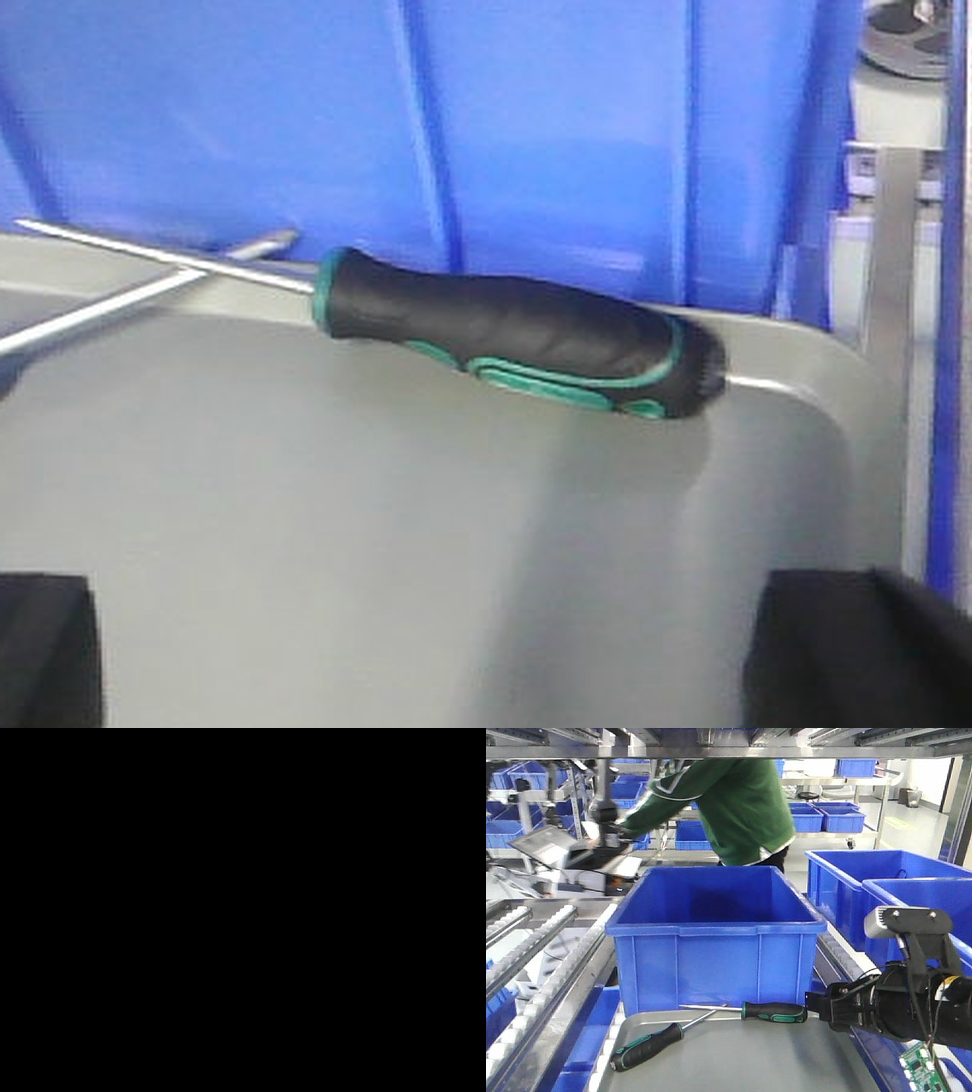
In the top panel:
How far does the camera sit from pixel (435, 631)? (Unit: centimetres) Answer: 28.2 centimetres
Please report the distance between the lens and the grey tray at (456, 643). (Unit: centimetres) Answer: 28.0 centimetres
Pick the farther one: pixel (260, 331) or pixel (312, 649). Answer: Pixel (260, 331)
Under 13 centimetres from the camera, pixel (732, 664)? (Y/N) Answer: N
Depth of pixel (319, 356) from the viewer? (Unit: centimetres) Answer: 34.6 centimetres
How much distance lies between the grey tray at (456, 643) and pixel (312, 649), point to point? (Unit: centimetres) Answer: 3.4 centimetres
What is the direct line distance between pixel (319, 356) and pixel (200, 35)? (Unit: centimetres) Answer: 9.7 centimetres
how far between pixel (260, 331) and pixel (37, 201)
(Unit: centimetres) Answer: 8.4 centimetres
